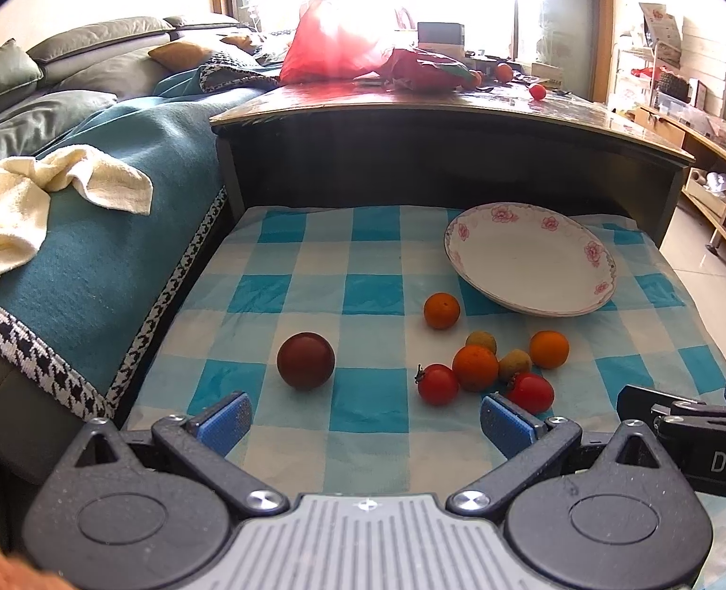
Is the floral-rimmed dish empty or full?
The floral-rimmed dish is empty.
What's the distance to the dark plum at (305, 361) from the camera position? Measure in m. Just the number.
0.241
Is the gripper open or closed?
It is open.
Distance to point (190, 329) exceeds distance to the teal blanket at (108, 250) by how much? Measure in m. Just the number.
0.074
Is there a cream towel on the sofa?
Yes, there is.
